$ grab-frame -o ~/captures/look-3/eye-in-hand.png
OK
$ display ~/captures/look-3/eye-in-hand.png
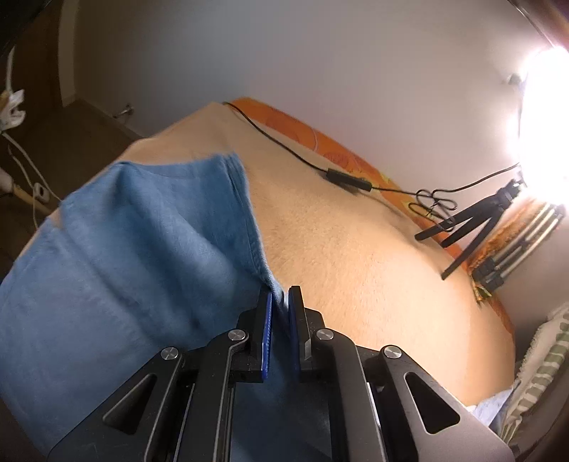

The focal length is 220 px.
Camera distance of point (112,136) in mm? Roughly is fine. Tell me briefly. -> Point (112,136) sits about 611 mm away.
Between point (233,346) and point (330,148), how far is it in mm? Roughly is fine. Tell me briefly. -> Best guess: 364 mm.
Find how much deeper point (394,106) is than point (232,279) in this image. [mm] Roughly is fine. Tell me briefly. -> Point (394,106) is 133 mm farther back.
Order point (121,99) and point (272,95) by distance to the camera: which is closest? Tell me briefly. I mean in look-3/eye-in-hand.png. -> Point (272,95) is the nearer one.
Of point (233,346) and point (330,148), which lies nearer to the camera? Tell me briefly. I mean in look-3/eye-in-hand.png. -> The closer one is point (233,346).
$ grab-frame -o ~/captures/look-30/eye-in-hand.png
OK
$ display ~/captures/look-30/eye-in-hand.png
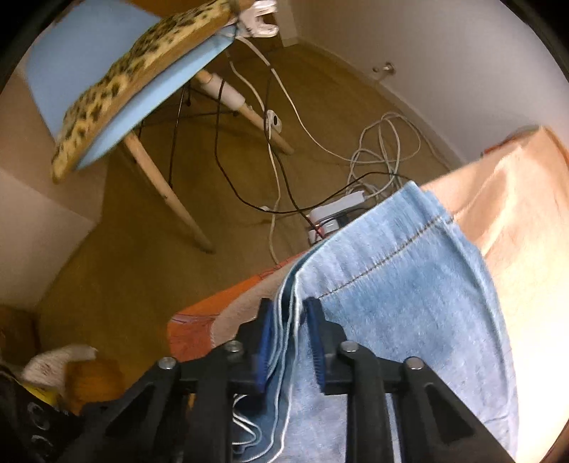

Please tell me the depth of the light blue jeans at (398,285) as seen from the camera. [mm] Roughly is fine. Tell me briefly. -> That's 108 mm.
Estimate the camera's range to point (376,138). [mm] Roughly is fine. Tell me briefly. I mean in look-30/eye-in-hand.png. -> Depth: 500 mm.
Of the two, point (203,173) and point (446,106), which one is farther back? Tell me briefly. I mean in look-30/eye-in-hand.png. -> Point (203,173).
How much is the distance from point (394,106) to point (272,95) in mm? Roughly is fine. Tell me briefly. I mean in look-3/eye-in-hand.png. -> Close to 231 mm.
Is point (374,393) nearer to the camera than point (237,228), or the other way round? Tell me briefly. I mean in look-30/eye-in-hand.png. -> Point (374,393), it seems.
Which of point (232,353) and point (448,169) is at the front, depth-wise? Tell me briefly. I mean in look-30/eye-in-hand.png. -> Point (232,353) is closer.
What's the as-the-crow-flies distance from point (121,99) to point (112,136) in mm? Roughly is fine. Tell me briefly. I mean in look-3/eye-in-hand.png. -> Somewhere around 165 mm.
